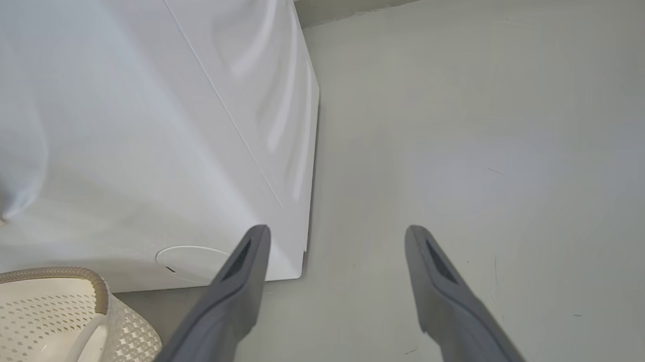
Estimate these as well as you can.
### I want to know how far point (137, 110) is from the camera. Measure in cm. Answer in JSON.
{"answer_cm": 21.4}

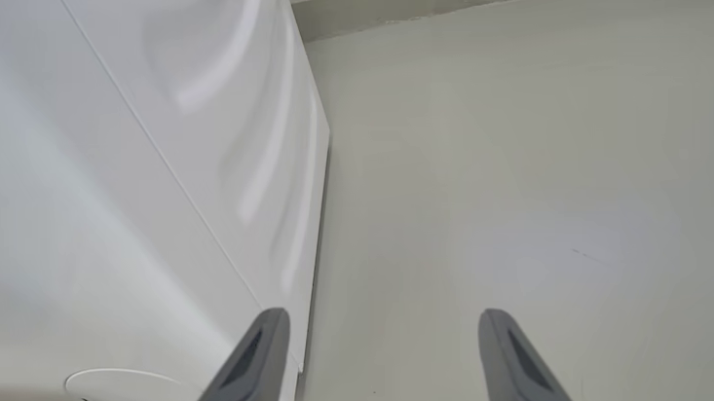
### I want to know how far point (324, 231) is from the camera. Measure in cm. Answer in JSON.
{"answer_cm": 52.7}

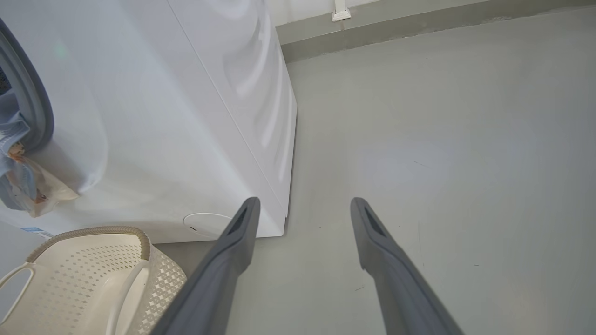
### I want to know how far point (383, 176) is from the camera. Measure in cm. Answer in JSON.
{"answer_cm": 43.9}

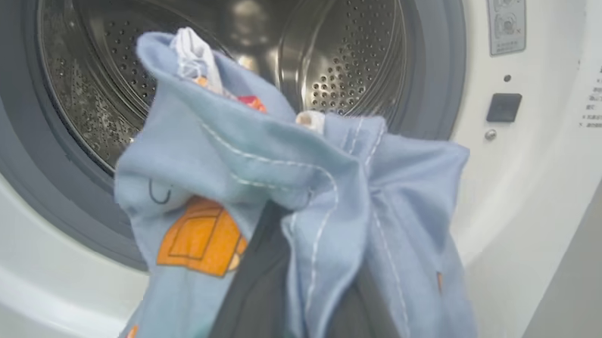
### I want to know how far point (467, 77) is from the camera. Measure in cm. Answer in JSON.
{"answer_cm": 24.3}

